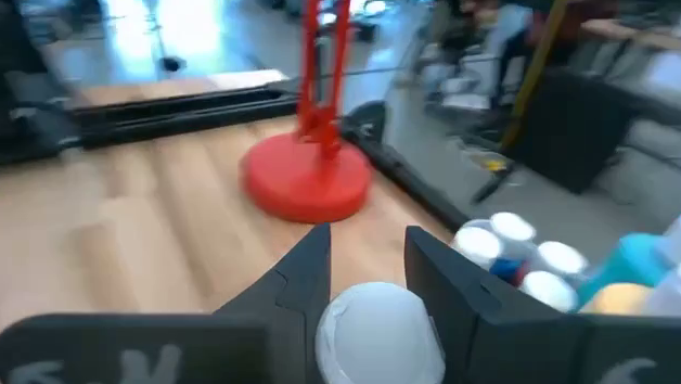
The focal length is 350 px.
### distance from camera to point (x=131, y=12)? I need it in m.
3.46

### How far does point (x=424, y=53) sit from point (x=131, y=12)? I need it in m.
2.90

### Measure point (x=55, y=258) to point (x=381, y=24), straight line. I need it in m.
4.71

